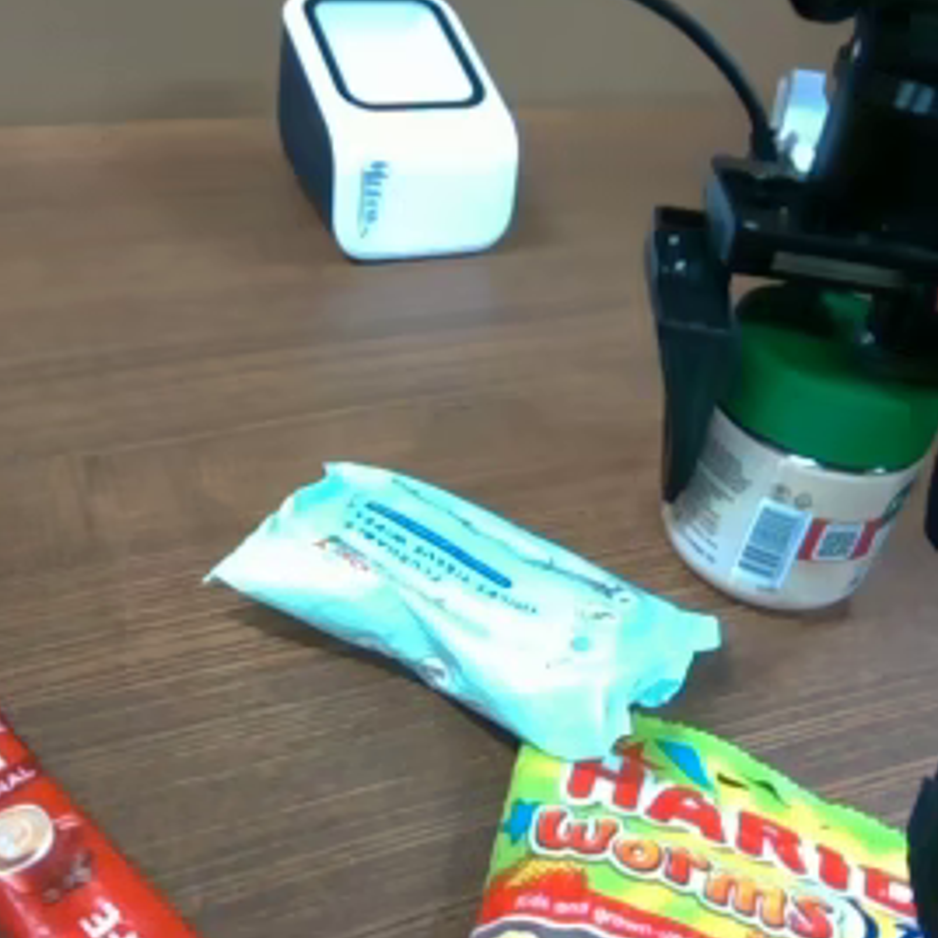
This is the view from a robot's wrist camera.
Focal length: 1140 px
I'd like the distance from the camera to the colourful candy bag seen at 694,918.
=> 0.240 m.
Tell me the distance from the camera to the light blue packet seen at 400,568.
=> 0.322 m.
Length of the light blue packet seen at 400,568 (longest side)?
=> 0.120 m.
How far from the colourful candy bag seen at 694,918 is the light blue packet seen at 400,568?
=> 0.119 m.
